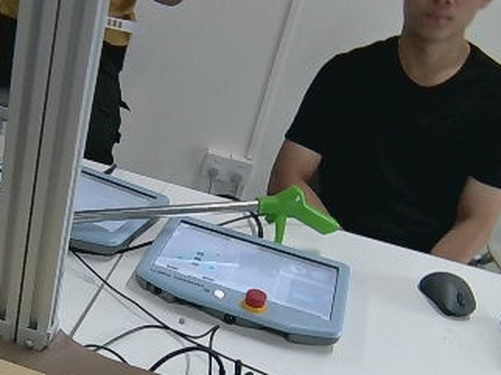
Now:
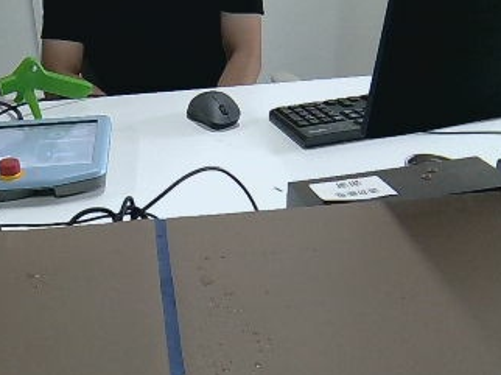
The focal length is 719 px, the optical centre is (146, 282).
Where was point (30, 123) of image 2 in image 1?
[274, 247]
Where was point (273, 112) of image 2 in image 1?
out of view
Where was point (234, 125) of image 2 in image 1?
[464, 317]
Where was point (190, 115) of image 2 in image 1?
[422, 288]
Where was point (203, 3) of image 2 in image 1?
[454, 163]
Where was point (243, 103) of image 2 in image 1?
[478, 296]
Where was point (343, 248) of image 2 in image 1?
out of view
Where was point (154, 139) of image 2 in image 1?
[385, 304]
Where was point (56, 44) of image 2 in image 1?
[297, 148]
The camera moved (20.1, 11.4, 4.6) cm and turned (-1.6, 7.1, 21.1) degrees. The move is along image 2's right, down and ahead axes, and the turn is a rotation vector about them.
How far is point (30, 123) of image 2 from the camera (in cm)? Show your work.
In image 1: (274, 247)
Lens distortion: small
Without the rotation = (274, 247) rotated by (1.6, -7.1, -21.1) degrees = (161, 201)
Disparity in x = 161 - 30 = 131 px
Pixels from centre = 161 - 146 = 15 px
Depth = (focal length * move right - pixels from centre * move ahead) / disparity = (719 * 20.1 - 15 * 4.6) / 131 = (14451.9 - 69) / 131 = 14382.9 / 131 = 109.8 cm
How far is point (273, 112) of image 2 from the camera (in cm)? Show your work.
In image 1: out of view, so can't triangulate
Depth by eye ~ 113.8 cm
